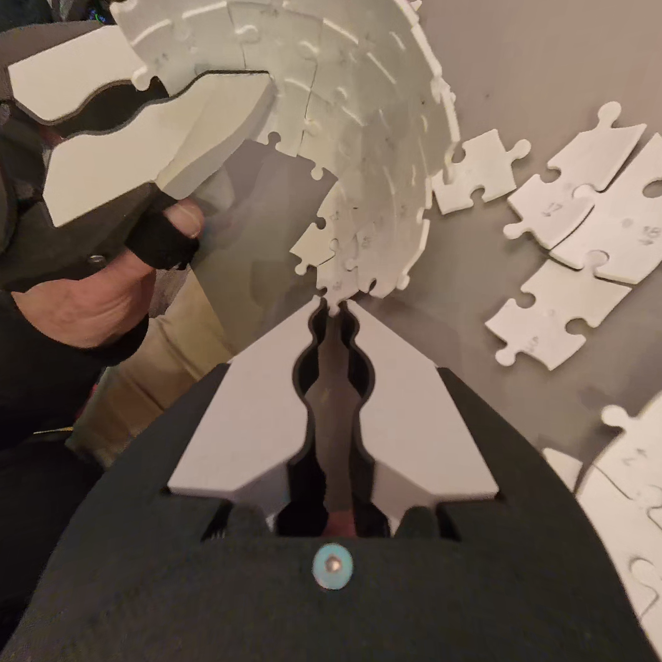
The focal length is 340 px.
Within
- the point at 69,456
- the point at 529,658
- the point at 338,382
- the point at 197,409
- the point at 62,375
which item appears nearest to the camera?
the point at 529,658

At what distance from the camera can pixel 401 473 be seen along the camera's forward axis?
0.218ft

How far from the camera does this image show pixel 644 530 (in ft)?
0.27

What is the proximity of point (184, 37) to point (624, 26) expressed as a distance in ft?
0.45

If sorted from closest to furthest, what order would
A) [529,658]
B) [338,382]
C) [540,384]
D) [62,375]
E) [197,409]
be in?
1. [529,658]
2. [197,409]
3. [540,384]
4. [338,382]
5. [62,375]

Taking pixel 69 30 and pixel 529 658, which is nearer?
pixel 529 658

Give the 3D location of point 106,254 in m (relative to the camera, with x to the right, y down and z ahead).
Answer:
(-0.084, -0.029, 0.127)

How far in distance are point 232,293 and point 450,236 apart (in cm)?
13.4

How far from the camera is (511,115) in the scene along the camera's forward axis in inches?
4.87

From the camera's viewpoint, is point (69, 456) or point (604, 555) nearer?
point (604, 555)

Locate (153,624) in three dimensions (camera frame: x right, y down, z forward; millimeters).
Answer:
(-23, 38, 43)

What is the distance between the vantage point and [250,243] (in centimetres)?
20.5

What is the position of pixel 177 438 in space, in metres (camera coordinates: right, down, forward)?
(-0.034, 0.023, 0.073)

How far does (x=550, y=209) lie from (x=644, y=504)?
8.7cm

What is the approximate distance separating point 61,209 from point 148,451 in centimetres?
10.4

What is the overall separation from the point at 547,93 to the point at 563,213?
47mm

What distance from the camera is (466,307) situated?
0.404 feet

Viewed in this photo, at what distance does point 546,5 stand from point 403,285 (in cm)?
11.4

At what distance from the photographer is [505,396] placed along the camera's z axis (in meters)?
0.11

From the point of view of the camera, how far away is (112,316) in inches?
7.24

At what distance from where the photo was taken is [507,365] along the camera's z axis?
112 mm

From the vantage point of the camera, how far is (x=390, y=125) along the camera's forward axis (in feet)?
0.36
